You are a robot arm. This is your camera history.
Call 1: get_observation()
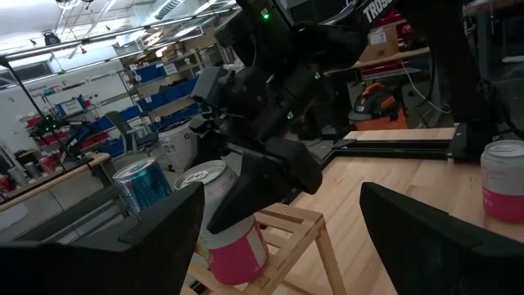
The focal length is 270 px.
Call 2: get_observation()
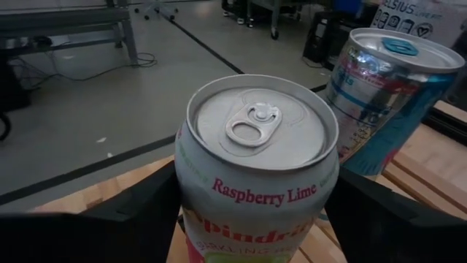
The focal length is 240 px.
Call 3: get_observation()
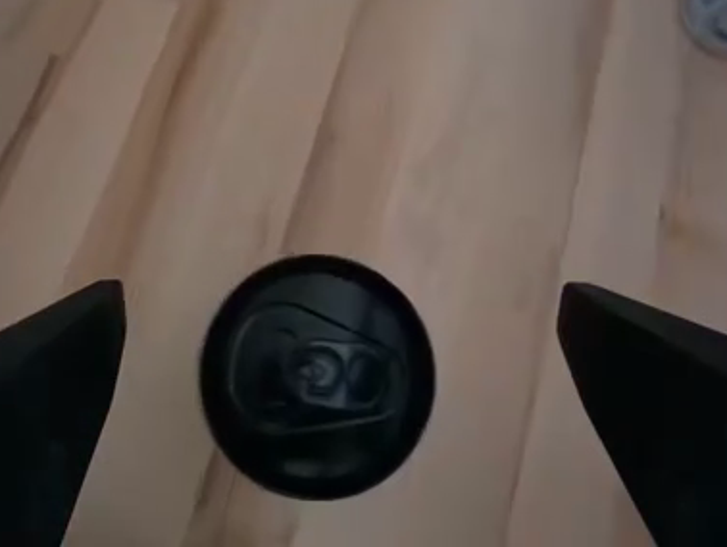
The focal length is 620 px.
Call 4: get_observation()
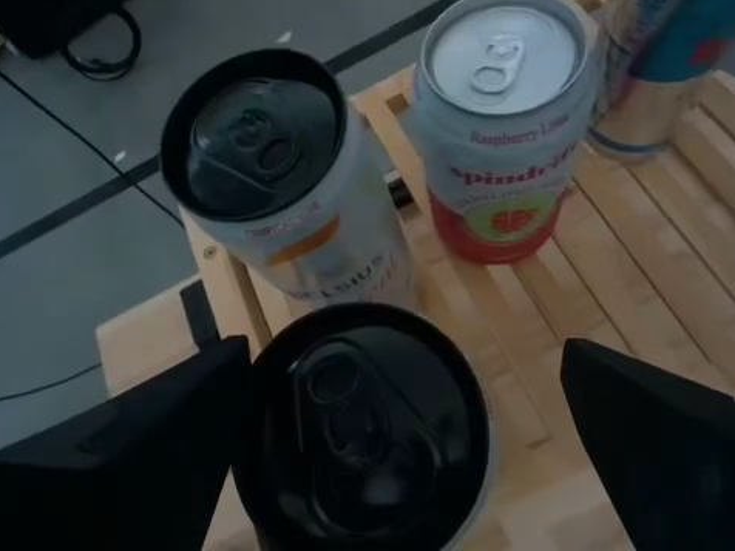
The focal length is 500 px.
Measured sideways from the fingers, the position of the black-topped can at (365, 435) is 1.1 centimeters to the left.
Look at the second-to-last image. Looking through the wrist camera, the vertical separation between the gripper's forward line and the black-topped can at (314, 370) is 3.0 centimeters down.
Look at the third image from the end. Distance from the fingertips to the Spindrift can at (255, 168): 4.1 centimeters.
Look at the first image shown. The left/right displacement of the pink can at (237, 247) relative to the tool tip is 3.5 centimeters to the left.
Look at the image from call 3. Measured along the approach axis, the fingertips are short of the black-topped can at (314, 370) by 2.6 centimeters.
